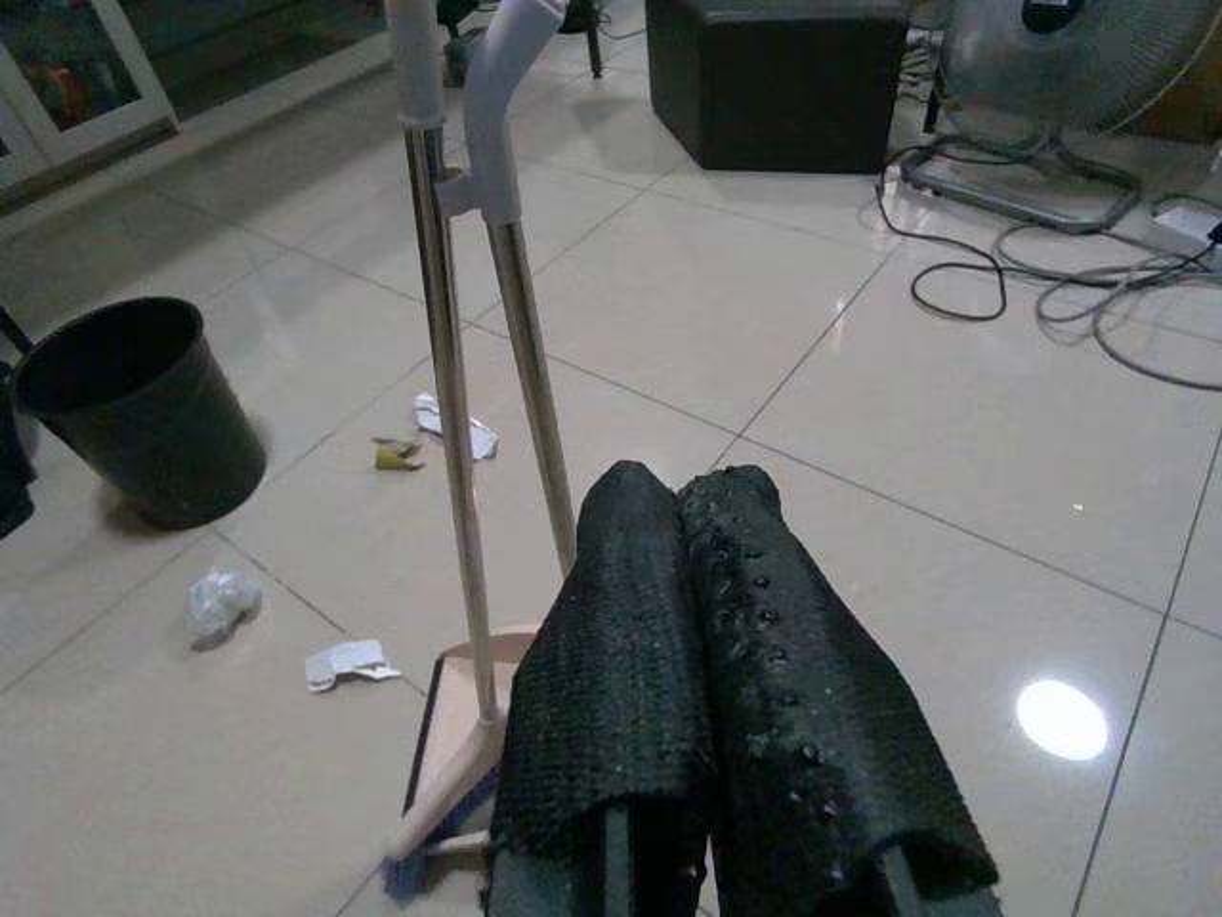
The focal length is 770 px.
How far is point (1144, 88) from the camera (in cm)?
119.0
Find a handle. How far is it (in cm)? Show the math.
Pixel: (430, 96)
Endpoints: (394, 66), (439, 60)
Span in pixels = sqrt((439 - 394)**2 + (66 - 60)**2) = 45 px
Actual span ~ 1.8 cm
Distance from the camera = focal length * actual span / span in pixels = 770 * 1.8 / 45 = 30.8 cm
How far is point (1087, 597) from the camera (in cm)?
85.2
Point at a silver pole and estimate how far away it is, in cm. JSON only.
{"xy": [506, 239], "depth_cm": 38.8}
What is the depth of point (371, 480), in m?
1.081
